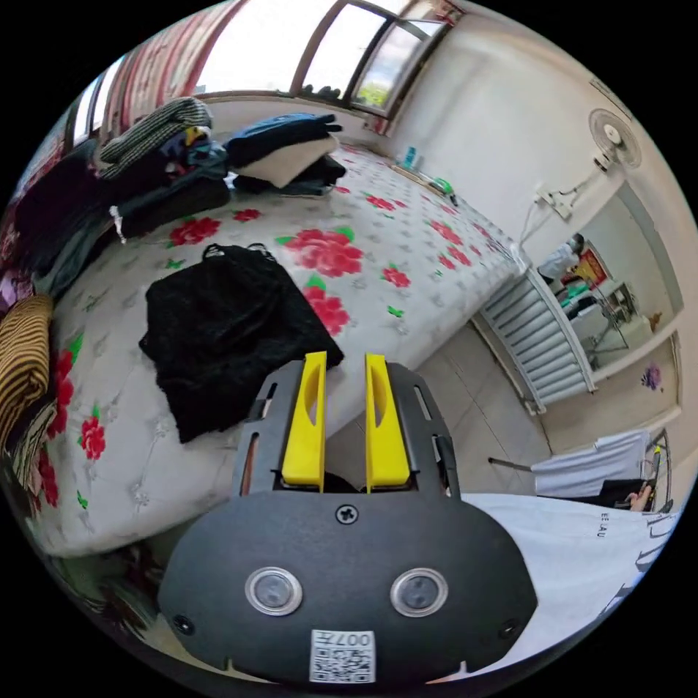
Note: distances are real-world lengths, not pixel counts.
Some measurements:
* **Euclidean distance the spot at pixel 222,251 to the spot at pixel 301,186:** 24.8 in
* **sensor-to-spot at pixel 291,212 distance:** 27.4 in
* **distance from the spot at pixel 512,354 to the spot at pixel 498,491:** 58.1 in
